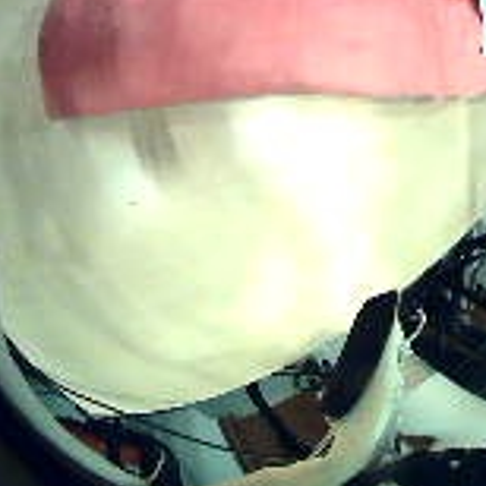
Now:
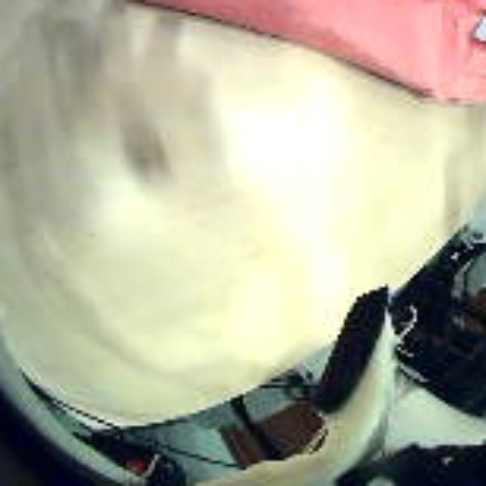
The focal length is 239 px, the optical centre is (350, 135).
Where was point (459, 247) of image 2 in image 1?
[471, 241]
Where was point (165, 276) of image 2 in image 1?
[178, 265]
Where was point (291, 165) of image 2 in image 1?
[312, 153]
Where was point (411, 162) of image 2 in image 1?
[428, 156]
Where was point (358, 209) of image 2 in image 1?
[375, 201]
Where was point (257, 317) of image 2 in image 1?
[270, 309]
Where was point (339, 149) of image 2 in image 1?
[359, 139]
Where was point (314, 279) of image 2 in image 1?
[329, 271]
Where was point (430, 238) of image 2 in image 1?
[443, 234]
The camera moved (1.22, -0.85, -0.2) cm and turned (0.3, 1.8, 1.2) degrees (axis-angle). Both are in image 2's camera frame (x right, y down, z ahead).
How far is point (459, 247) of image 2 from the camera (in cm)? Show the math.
Match in image 1: (471, 241)
Lens distortion: too large to triangulate
Depth by eye ≈ 53.6 cm
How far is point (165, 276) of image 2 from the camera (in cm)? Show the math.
Match in image 1: (178, 265)
Lens distortion: too large to triangulate
Depth by eye ≈ 13.4 cm
